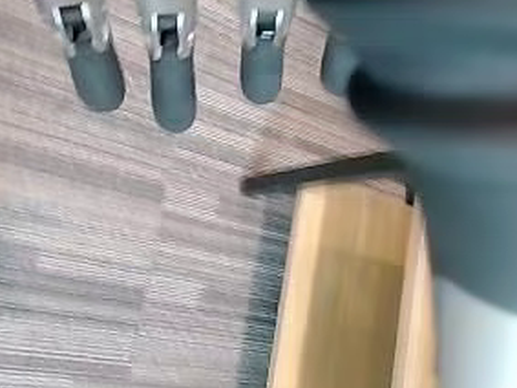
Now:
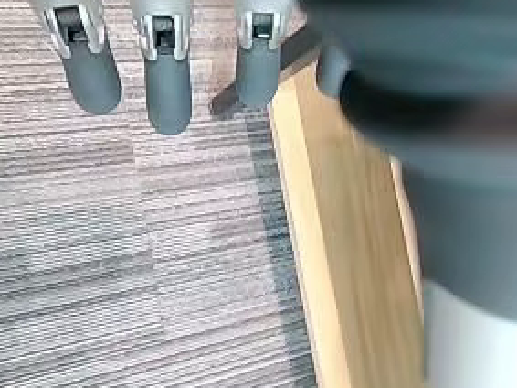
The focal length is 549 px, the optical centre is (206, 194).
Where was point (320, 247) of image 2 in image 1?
[300, 343]
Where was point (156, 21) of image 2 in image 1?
on the gripper
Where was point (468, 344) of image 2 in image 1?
on the gripper
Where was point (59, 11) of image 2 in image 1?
on the gripper
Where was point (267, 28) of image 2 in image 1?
on the gripper
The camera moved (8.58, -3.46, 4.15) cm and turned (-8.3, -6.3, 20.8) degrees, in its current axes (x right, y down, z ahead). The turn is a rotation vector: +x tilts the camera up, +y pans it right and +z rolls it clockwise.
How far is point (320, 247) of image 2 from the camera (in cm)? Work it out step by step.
Same point in image 1: (300, 343)
Lens distortion: small
With the camera's turn undone = (300, 343) rotated by (8.3, 6.3, -20.8) degrees = (393, 211)
Disparity in x = 393 - 320 = 73 px
Pixels from centre = 393 - 206 = 187 px
Depth = (focal length · move right - pixels from centre · move ahead) / disparity = (549 · 8.58 - 187 · 4.15) / 73 = (4710.42 - 776.05) / 73 = 3934.37 / 73 = 53.9 cm
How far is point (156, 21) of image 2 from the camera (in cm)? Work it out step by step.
Same point in image 1: it moves with the camera, so can't triangulate
Depth ≈ 14.4 cm
